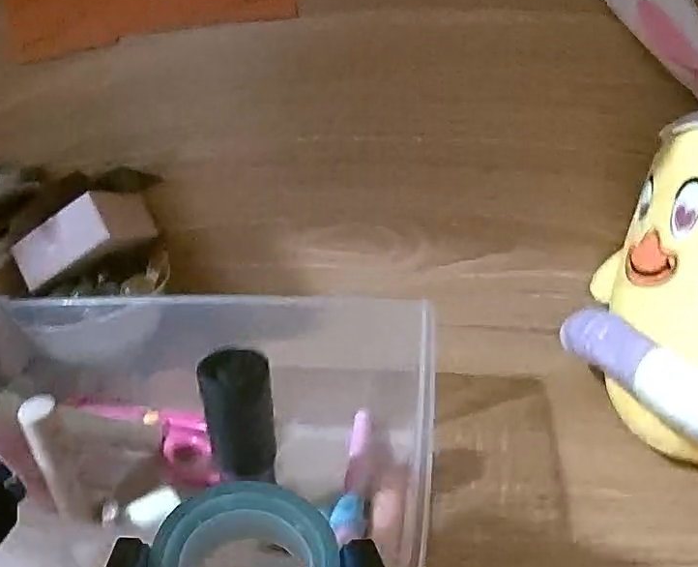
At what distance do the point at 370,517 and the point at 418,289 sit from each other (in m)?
0.194

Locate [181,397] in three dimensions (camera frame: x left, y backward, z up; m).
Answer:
(0.094, -0.323, -0.063)

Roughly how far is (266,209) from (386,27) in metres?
0.145

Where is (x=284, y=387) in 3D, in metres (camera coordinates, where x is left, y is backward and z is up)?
(0.034, -0.311, -0.055)

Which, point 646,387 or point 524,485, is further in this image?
point 524,485

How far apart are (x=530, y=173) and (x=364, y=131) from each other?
105 millimetres

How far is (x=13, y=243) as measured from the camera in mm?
354

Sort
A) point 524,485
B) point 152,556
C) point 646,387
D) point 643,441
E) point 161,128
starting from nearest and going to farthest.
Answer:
1. point 152,556
2. point 646,387
3. point 524,485
4. point 643,441
5. point 161,128

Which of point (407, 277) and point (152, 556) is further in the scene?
point (407, 277)

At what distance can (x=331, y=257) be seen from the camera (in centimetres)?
40.3

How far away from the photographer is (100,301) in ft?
0.990

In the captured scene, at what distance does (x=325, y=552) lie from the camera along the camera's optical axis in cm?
10.9

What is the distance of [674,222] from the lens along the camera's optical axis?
251 millimetres

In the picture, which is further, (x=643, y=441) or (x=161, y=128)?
(x=161, y=128)

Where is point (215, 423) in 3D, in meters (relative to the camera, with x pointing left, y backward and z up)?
(0.047, -0.204, -0.049)

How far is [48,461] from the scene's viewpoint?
0.646 feet

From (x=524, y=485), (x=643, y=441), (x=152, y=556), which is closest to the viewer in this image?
(x=152, y=556)

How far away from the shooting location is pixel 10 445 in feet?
0.666

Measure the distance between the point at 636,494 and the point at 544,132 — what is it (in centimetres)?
21.2

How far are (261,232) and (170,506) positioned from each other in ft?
0.733

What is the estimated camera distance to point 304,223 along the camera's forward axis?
39.6cm

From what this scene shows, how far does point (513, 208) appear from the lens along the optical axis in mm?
373

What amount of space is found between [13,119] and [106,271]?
0.149m
